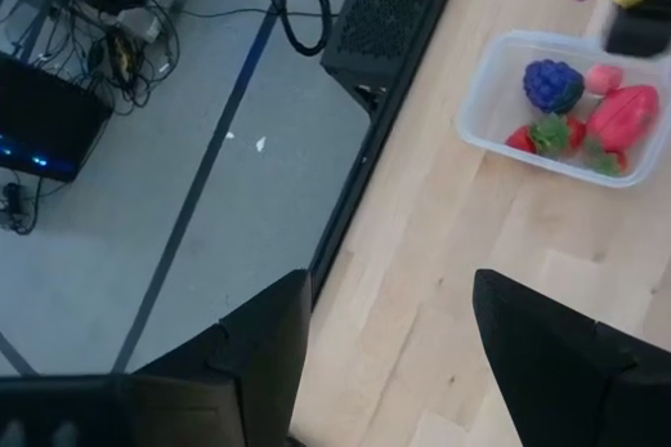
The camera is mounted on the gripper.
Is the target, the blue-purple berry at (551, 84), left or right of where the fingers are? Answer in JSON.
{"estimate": "right"}

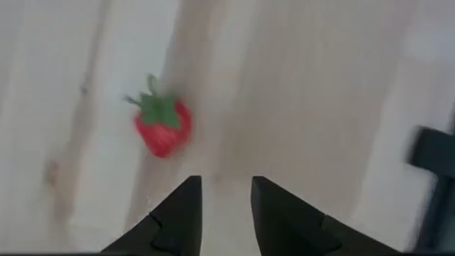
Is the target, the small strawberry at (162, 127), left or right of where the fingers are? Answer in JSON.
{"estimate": "left"}

